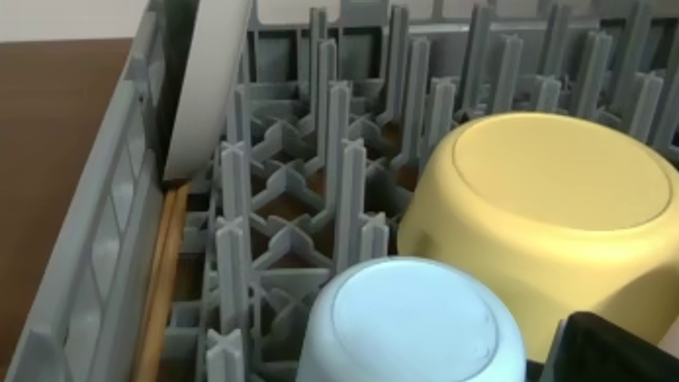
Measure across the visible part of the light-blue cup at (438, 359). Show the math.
True span ≈ 5.7 cm
Edges: (300, 359), (525, 359)
Span in pixels = 525 - 300 = 225 px
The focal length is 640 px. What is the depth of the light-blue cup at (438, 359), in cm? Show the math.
Distance from the camera = focal length × true span / span in pixels = 640 × 5.7 / 225 = 16.2 cm
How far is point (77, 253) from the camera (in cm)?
21.4
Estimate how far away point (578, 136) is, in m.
0.267
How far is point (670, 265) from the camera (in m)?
0.217
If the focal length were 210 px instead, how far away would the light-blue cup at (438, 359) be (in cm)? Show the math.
Distance from the camera = focal length × true span / span in pixels = 210 × 5.7 / 225 = 5.3 cm
